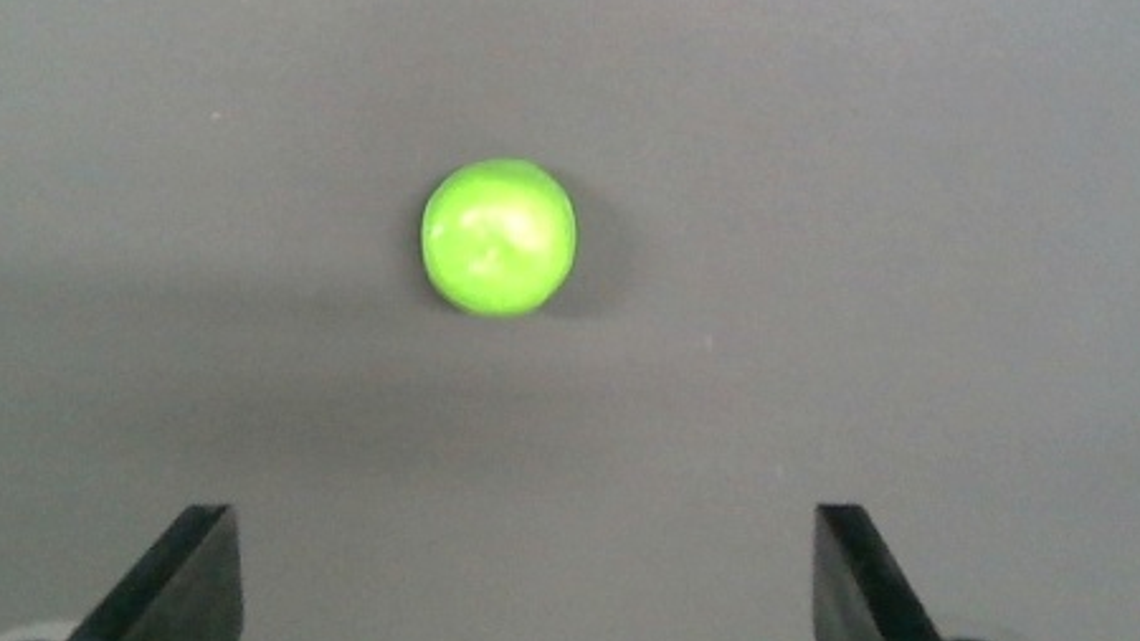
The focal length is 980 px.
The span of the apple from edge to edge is seventy-six millimetres.
